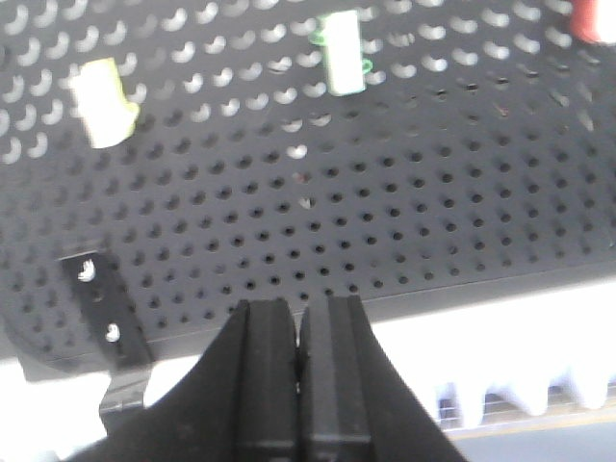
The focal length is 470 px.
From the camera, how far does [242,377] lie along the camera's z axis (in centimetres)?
8.1

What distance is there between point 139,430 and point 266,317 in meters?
0.040

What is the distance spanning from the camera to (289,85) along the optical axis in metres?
0.253

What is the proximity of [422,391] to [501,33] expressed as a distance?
212mm

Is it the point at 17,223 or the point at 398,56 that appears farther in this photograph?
the point at 17,223

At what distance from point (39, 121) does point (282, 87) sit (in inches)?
5.27

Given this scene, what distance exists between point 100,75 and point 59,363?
196 mm

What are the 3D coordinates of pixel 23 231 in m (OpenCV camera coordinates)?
(-0.163, 0.013, 0.284)

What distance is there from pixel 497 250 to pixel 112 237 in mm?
232

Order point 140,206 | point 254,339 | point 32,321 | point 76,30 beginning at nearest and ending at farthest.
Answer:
point 254,339, point 76,30, point 140,206, point 32,321

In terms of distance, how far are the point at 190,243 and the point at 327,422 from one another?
0.226m

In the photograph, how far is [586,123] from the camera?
0.263m

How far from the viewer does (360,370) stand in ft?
0.270

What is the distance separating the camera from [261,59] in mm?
249

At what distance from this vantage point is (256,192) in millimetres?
274

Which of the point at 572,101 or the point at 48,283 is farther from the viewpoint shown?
the point at 48,283

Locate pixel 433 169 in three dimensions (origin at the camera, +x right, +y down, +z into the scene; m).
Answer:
(0.077, -0.023, 0.271)

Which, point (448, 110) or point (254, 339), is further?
point (448, 110)

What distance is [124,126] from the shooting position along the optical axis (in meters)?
0.252

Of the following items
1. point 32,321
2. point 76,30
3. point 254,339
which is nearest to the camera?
point 254,339

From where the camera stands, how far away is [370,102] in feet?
0.847

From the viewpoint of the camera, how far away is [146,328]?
0.309 meters

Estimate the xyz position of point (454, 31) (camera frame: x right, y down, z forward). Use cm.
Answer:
(8.1, -9.3, 24.7)
